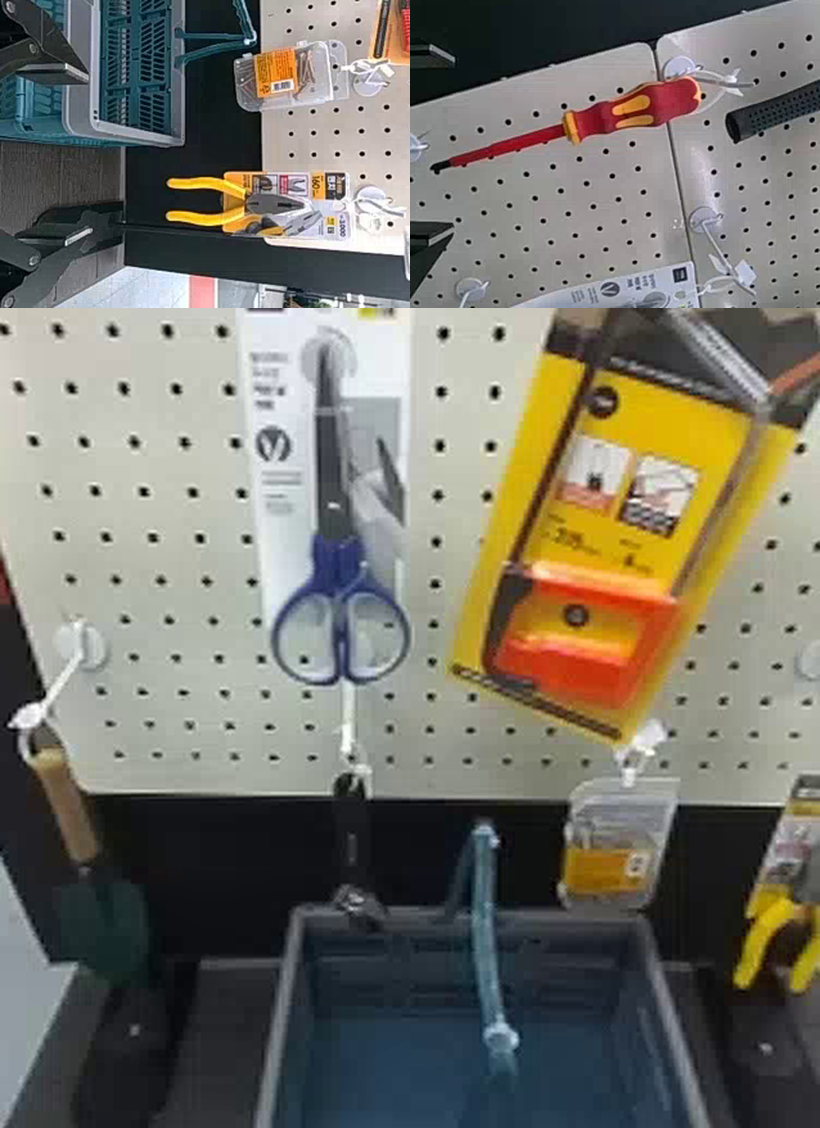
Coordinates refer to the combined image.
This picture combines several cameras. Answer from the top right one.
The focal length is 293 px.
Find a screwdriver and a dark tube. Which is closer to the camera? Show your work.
Screwdriver: pixel (634, 110), depth ≈ 20.2 cm
Dark tube: pixel (802, 101), depth ≈ 22.4 cm
Depths: 20.2 < 22.4
Closer: screwdriver
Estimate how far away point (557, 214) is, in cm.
32.6
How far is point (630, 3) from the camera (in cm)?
28.4
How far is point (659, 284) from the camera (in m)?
0.26
